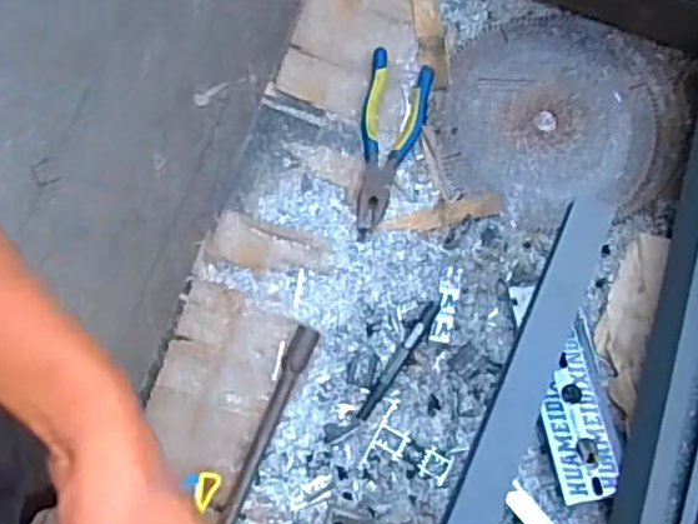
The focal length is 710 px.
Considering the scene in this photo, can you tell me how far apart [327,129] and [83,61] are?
1.005m

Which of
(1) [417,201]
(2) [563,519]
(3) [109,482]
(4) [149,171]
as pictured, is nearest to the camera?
(3) [109,482]

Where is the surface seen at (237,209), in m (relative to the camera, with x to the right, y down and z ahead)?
(-0.112, -0.053, 0.714)

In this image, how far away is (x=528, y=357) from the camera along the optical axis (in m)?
0.594

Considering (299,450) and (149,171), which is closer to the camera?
(299,450)

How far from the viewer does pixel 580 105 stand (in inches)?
29.99

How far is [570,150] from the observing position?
748 mm

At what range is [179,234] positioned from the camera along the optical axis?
1.456 metres

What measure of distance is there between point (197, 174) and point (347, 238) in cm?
82.0

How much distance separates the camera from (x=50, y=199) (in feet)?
4.780

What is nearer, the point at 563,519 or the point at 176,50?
the point at 563,519

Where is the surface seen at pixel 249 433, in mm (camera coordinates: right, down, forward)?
(-94, 161, 662)

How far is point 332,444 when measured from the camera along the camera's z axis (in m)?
0.663

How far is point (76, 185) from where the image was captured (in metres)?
1.463

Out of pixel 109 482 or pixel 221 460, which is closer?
pixel 109 482

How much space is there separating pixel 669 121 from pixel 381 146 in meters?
0.317

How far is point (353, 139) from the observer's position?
29.42 inches

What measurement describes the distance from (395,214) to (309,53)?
0.653 ft

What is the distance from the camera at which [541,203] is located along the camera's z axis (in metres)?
0.732

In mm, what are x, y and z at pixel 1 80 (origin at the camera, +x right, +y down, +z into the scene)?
(-743, -387, 1529)

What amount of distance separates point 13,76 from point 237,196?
1.069m

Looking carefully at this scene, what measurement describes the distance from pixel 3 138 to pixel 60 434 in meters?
1.284

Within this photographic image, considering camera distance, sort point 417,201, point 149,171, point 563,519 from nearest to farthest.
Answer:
1. point 563,519
2. point 417,201
3. point 149,171
